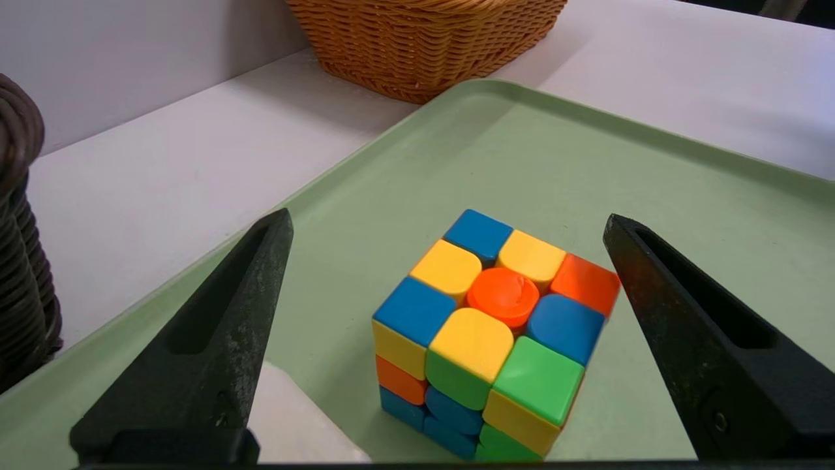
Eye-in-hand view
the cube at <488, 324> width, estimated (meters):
0.05
